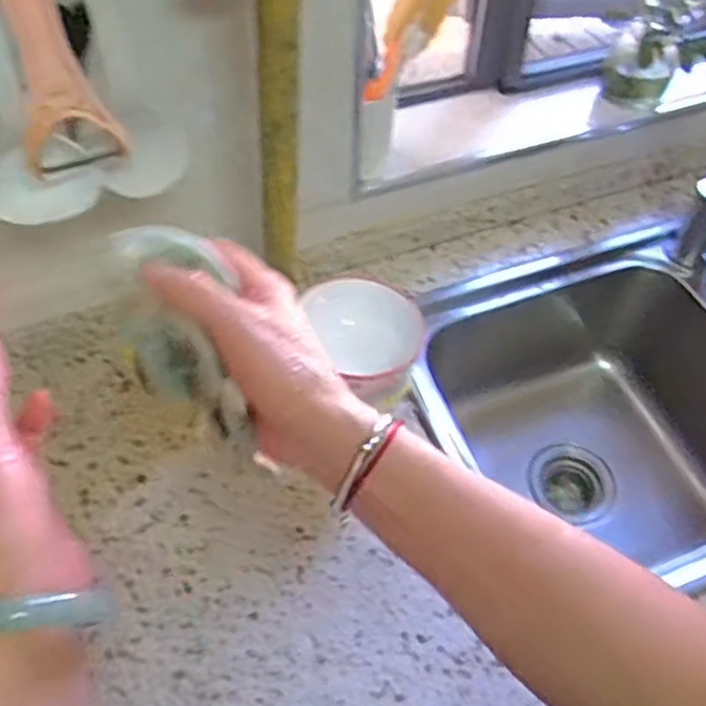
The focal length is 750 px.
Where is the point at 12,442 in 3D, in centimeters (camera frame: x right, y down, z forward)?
(-13.8, 3.6, 31.3)

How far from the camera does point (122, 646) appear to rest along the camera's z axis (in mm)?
650

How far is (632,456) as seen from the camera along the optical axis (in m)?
0.979

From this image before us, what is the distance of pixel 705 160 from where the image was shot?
93.3cm

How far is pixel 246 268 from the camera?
38.9 centimetres

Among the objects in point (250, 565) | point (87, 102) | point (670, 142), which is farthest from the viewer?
point (670, 142)

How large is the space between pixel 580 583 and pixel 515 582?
0.097 ft

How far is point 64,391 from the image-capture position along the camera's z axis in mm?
792

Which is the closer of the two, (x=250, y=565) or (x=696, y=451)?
(x=250, y=565)

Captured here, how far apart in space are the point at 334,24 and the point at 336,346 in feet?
0.955

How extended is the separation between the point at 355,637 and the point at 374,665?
0.090 ft

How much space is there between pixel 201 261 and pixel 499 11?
0.611m

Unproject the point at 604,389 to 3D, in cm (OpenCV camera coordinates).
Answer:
(34.5, 4.9, 102.1)

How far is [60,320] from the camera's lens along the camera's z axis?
0.801 metres

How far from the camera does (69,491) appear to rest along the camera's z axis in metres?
0.722

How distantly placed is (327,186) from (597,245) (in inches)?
15.02

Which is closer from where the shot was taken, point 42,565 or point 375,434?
point 42,565

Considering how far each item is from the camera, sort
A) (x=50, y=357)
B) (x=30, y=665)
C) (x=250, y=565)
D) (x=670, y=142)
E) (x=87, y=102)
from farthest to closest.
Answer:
(x=670, y=142), (x=50, y=357), (x=250, y=565), (x=87, y=102), (x=30, y=665)

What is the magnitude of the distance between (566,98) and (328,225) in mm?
360

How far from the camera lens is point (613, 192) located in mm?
941

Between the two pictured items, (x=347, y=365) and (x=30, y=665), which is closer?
(x=30, y=665)

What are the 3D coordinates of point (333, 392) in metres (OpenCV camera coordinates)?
(-0.009, 0.018, 0.361)

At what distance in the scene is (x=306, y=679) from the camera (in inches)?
25.08
